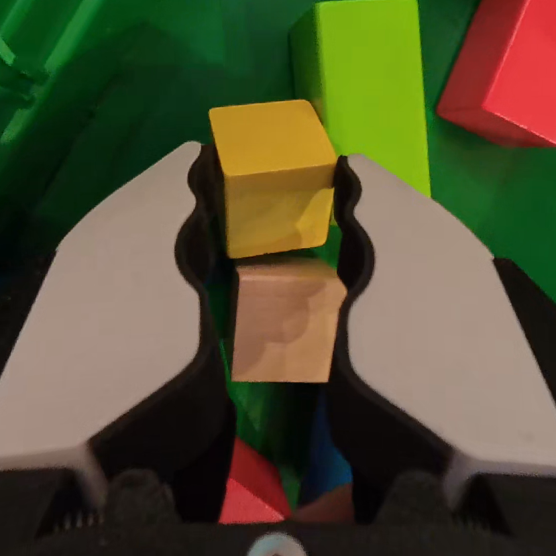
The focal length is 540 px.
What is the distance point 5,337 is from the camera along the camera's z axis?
7.8 cm

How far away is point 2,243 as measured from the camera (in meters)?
0.15

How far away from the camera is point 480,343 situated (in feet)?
0.26

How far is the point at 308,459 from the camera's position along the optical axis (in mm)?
180

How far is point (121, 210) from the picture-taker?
0.331 ft

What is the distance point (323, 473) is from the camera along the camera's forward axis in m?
0.17

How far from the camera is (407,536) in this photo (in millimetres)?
56

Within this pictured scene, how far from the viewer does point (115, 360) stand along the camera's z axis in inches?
2.98
